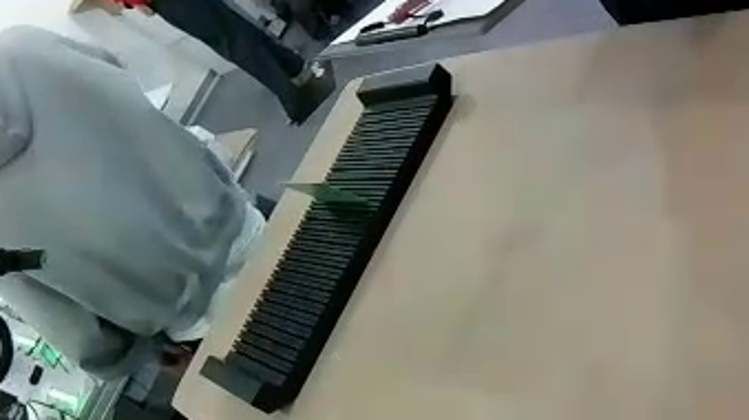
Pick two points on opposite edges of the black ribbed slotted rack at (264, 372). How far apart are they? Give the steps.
Actual span ~ 47.7 cm
Edge pixels: (241, 396), (427, 67)
Apparent span = sqrt((427 - 241)**2 + (396 - 67)**2) = 378 px
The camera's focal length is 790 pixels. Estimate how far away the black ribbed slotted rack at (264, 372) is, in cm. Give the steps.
Depth = focal length * actual span / apparent span = 790 * 47.7 / 378 = 99.7 cm
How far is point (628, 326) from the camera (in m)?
0.604
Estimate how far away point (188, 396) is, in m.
1.161
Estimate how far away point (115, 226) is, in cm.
148.3
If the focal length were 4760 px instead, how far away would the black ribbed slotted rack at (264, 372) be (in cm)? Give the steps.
Depth = focal length * actual span / apparent span = 4760 * 47.7 / 378 = 600.7 cm
